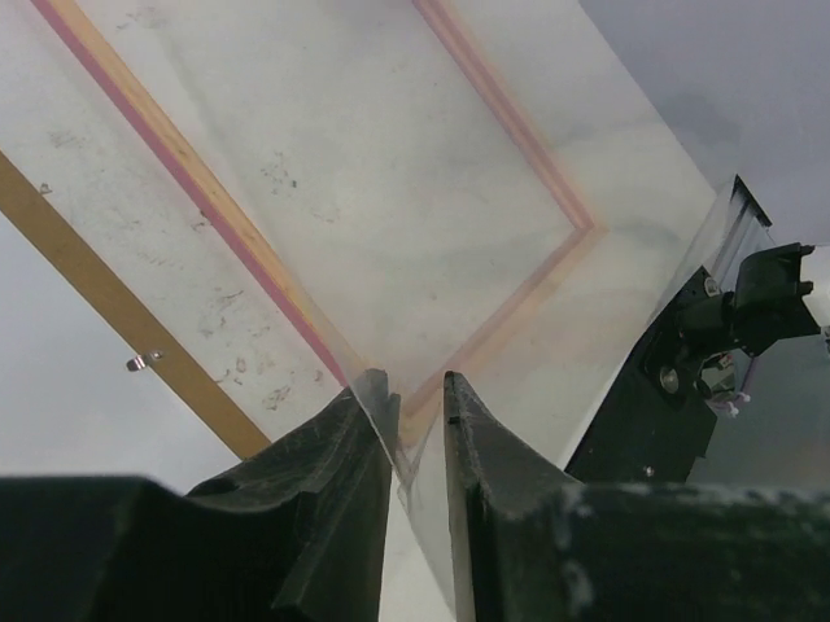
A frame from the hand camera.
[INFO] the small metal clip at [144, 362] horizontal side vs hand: left
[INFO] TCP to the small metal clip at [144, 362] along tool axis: 11 cm
